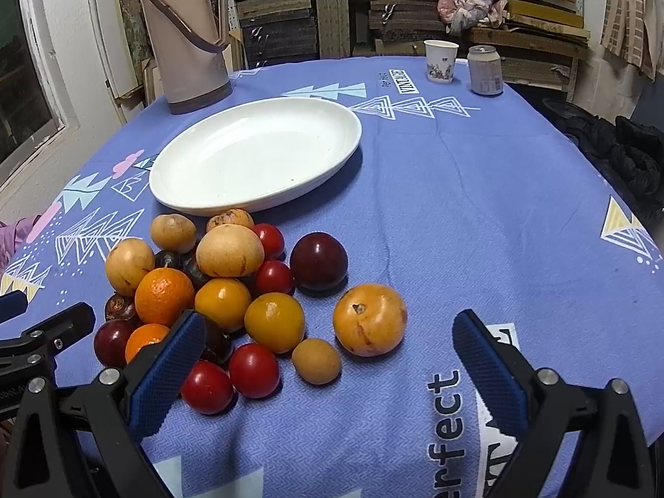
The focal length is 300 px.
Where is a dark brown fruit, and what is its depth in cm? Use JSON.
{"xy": [320, 259], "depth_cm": 19.7}
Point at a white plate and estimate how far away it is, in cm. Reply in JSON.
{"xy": [257, 155], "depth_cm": 36.1}
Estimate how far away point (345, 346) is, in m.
0.16
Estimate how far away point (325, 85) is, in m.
0.56
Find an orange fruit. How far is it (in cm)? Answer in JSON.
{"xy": [165, 292], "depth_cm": 17.7}
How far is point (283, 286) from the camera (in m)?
0.20
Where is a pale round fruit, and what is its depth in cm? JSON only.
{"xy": [230, 250], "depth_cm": 18.5}
